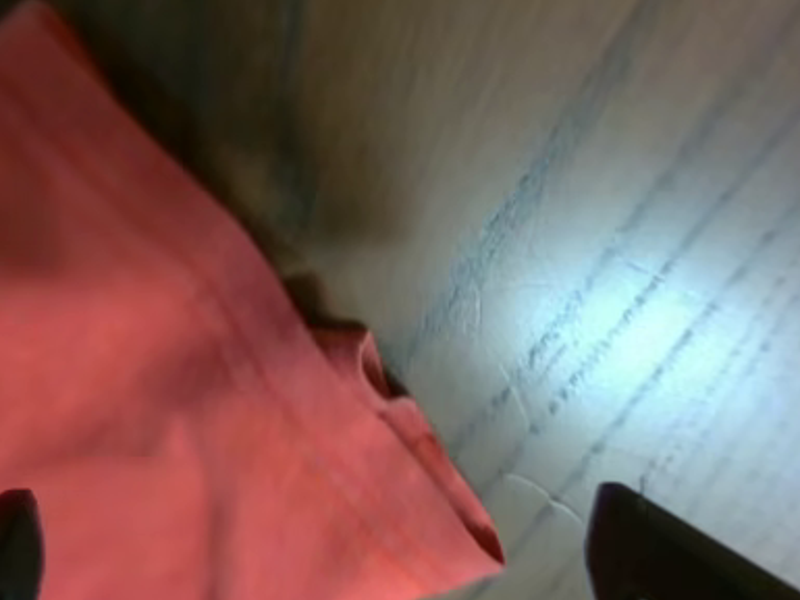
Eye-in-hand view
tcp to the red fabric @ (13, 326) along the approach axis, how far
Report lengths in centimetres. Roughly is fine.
6 cm
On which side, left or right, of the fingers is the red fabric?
left
